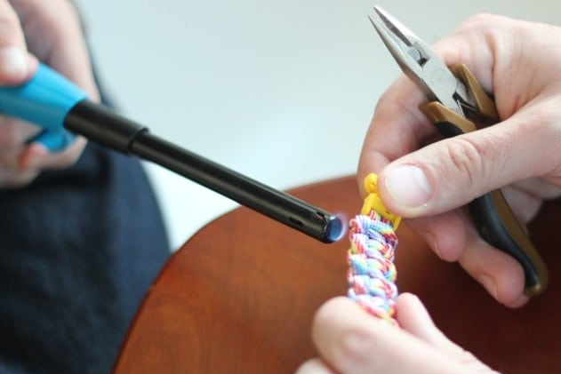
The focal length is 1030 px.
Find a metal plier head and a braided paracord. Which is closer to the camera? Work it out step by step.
Metal plier head: pixel (430, 69), depth ≈ 39.0 cm
Braided paracord: pixel (373, 260), depth ≈ 34.4 cm
Comparison: 34.4 < 39.0
Closer to the camera: braided paracord
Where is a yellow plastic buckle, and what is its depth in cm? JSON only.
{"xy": [377, 202], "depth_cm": 36.7}
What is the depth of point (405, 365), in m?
0.29
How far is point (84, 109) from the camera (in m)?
0.44
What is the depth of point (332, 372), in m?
0.30
